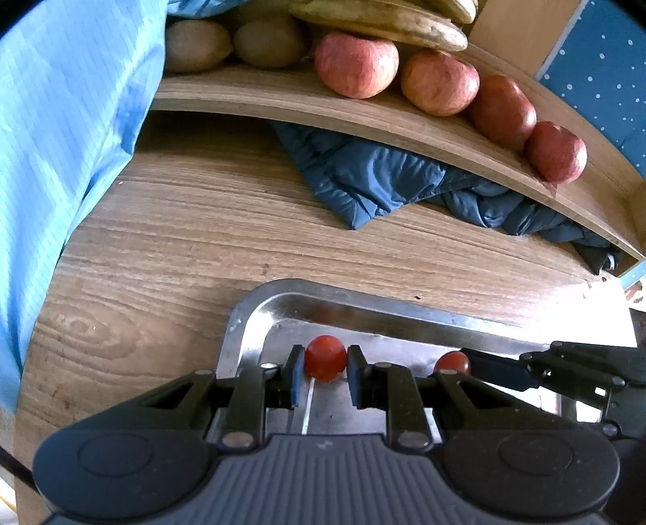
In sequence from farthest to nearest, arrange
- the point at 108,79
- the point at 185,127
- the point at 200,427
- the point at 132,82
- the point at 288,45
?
the point at 185,127 → the point at 288,45 → the point at 132,82 → the point at 108,79 → the point at 200,427

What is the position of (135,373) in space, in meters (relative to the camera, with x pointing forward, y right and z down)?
(0.146, -0.114, 0.056)

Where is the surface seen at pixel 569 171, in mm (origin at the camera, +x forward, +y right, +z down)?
(197, 228, -101)

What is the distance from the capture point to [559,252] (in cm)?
28.5

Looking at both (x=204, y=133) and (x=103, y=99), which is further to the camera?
(x=204, y=133)

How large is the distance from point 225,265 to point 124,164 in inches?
5.31

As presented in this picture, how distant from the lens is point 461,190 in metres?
0.241

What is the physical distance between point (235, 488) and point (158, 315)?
15.2 centimetres

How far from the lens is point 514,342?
19.8cm

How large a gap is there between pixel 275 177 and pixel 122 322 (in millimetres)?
162

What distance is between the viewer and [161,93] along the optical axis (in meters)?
0.169

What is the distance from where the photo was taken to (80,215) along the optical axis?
6.71 inches

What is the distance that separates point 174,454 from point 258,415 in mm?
25

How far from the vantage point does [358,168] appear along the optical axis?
0.212 m

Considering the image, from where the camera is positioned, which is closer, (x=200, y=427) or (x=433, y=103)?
(x=200, y=427)

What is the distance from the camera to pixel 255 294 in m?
0.170

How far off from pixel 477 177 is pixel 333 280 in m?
0.152

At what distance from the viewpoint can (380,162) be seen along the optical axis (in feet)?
0.696

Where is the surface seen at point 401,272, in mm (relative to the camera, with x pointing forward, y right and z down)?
(219, 57, -5)

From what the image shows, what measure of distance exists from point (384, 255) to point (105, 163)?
9.19 inches

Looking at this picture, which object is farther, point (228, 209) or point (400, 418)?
point (228, 209)

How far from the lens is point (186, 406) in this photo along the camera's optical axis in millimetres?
73

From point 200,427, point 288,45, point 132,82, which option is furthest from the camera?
point 288,45
